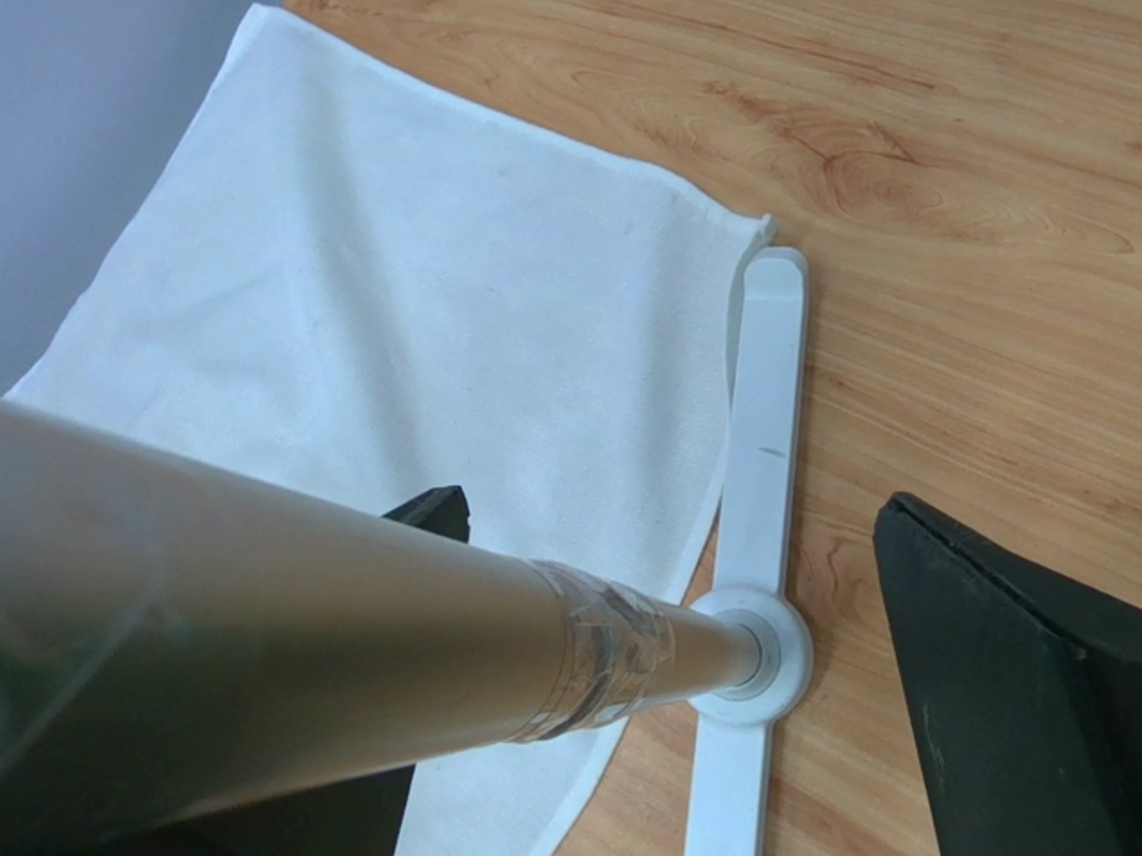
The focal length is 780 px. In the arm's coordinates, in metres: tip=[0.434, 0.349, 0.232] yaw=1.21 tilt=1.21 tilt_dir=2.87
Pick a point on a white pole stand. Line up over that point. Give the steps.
White pole stand: pixel (741, 711)
Going straight down, the gripper lands at: (788, 602)
Gap right in the image ≈ -0.021 m
Gap up in the image ≈ -0.043 m
Image right, in the arm's axes = (cos(yaw), sin(yaw)) = (cos(1.21), sin(1.21)) = (0.353, 0.936)
Image up, in the arm's axes = (-sin(yaw), cos(yaw)) = (-0.936, 0.353)
Move = gap right * image right + gap up * image up = -0.021 * (0.353, 0.936) + (-0.043) * (-0.936, 0.353) = (0.033, -0.035) m
New position = tip + move = (0.434, 0.349) + (0.033, -0.035) = (0.467, 0.314) m
Distance to move = sqrt(0.033^2 + (-0.035)^2) = 0.048 m
Already lined up (within 0.02 m)? 0.048 >= 0.02, so no
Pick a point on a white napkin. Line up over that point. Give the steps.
White napkin: pixel (400, 308)
Going straight down, the gripper lands at: (788, 602)
Gap right in the image ≈ -0.215 m
Gap up in the image ≈ 0.172 m
Image right, in the arm's axes = (cos(yaw), sin(yaw)) = (cos(1.21), sin(1.21)) = (0.353, 0.936)
Image up, in the arm's axes = (-sin(yaw), cos(yaw)) = (-0.936, 0.353)
Move = gap right * image right + gap up * image up = -0.215 * (0.353, 0.936) + 0.172 * (-0.936, 0.353) = (-0.237, -0.141) m
New position = tip + move = (0.434, 0.349) + (-0.237, -0.141) = (0.197, 0.208) m
Distance to move = sqrt((-0.237)^2 + (-0.141)^2) = 0.276 m
Already lined up (within 0.02 m)? 0.276 >= 0.02, so no
